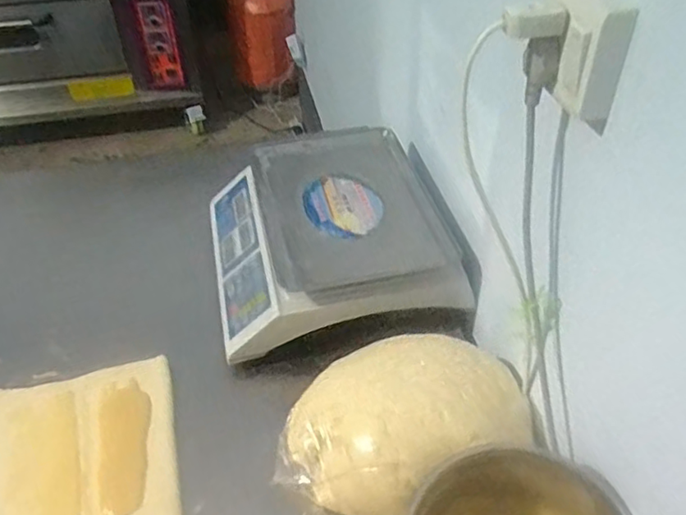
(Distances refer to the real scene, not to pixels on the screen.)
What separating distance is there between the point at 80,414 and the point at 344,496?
34.2 cm

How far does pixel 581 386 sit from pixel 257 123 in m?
2.42

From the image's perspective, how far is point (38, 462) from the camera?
2.329 feet

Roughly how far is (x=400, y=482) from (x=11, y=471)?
1.457ft

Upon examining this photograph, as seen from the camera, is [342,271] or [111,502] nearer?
[111,502]

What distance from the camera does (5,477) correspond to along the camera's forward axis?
0.70 metres

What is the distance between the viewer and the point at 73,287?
1.18 meters

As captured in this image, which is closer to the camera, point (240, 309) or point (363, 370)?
point (363, 370)

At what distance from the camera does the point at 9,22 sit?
239.7cm

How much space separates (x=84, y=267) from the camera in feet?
3.94

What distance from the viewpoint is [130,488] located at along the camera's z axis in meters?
0.67

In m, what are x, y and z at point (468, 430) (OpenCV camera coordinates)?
(0.124, 0.171, 0.617)

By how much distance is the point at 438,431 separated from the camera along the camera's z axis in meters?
0.61

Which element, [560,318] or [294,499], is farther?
[294,499]

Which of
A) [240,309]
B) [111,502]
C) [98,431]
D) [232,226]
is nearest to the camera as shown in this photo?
[111,502]

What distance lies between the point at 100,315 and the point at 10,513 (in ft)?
1.82

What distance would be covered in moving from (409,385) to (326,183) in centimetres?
37.8

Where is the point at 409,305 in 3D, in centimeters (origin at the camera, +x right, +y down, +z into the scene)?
(8.6, 6.1, 80.1)

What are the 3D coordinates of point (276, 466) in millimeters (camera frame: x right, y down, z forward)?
(-73, 226, 677)

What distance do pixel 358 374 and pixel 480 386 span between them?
5.17 inches

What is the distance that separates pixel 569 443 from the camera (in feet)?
1.95

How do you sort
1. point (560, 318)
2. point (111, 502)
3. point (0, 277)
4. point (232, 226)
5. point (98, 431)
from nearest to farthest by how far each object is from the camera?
point (560, 318)
point (111, 502)
point (98, 431)
point (232, 226)
point (0, 277)

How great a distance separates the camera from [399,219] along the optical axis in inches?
33.61
